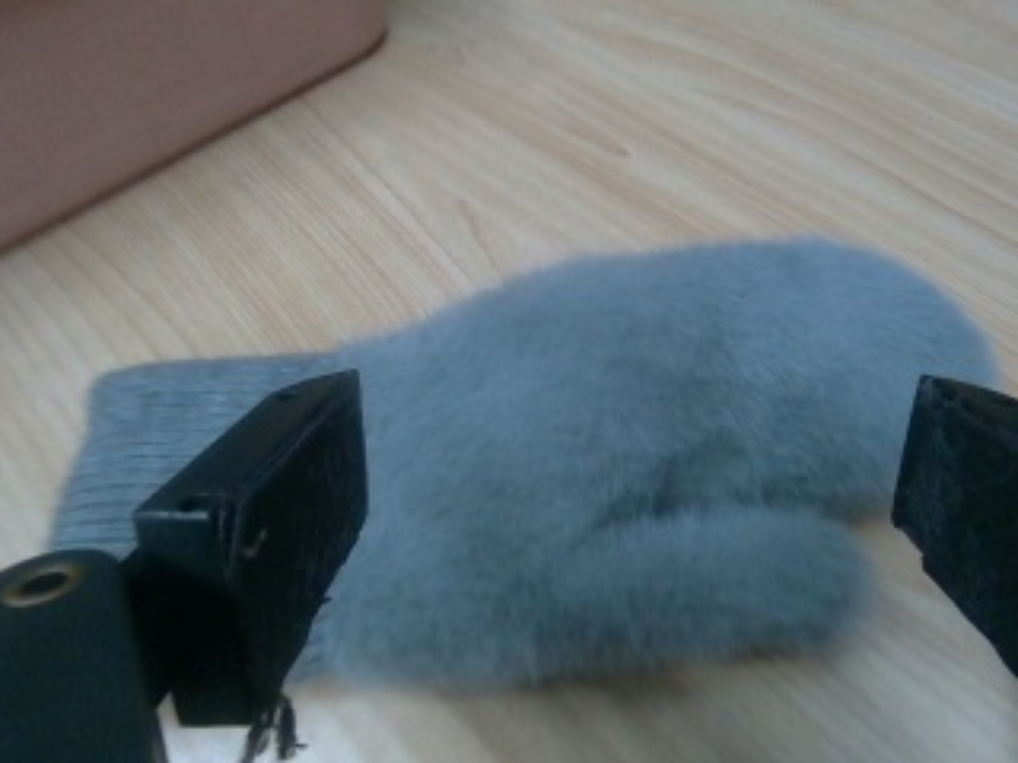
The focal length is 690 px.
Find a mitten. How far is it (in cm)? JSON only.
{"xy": [606, 462], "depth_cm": 14.8}
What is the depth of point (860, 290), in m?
0.174
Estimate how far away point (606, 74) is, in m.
0.279
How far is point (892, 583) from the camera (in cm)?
16.2
